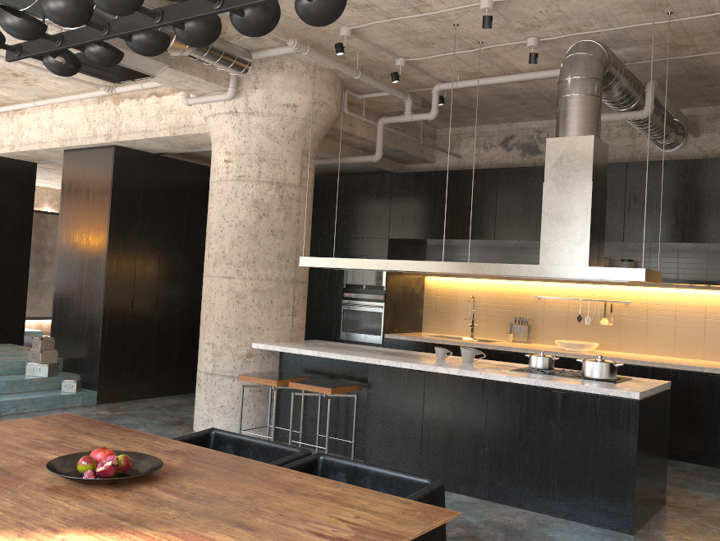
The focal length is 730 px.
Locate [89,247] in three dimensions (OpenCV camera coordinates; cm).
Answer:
(-322, -27, 860)

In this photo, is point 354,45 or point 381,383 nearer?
point 381,383

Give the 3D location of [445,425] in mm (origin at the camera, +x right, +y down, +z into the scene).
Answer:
(666, 1208, 5723)

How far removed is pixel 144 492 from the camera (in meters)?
2.66

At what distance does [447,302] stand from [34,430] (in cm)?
701

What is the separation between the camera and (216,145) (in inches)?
287

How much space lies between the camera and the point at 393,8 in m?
5.84

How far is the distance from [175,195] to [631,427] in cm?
630

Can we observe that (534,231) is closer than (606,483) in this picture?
No

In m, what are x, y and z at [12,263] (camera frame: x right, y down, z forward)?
(-4.84, -0.10, 10.06)

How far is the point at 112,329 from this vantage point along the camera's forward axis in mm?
8506

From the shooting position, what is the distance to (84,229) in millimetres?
8673

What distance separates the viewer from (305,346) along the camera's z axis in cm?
685

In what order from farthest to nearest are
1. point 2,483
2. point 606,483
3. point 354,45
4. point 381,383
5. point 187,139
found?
point 187,139, point 354,45, point 381,383, point 606,483, point 2,483

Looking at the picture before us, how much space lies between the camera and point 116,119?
8214 millimetres

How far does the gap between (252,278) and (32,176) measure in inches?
199

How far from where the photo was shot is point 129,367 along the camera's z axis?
8.74 meters

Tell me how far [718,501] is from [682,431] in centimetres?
147

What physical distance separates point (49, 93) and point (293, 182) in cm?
372

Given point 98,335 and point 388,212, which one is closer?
point 98,335

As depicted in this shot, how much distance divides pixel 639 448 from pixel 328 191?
19.4 ft

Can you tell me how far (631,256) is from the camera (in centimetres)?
864

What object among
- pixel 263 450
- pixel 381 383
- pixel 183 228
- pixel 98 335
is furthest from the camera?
pixel 183 228
